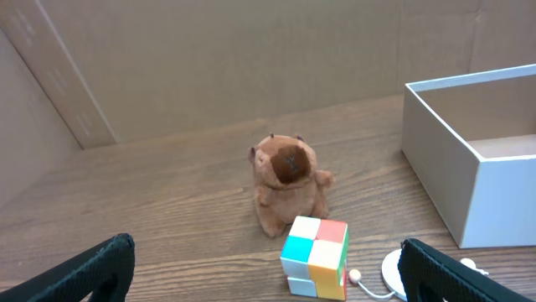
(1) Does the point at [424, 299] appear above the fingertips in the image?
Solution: No.
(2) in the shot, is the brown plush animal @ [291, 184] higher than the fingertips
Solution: Yes.
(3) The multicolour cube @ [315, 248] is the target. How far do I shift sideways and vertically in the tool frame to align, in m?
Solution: 0.040 m to the right, 0.103 m down.
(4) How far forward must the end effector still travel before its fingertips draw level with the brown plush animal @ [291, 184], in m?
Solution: Around 0.164 m.
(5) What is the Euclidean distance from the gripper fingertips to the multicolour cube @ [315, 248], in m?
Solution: Around 0.149 m.
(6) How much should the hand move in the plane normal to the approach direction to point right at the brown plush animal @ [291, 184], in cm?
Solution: 2.3 cm to the right, 7.9 cm down.
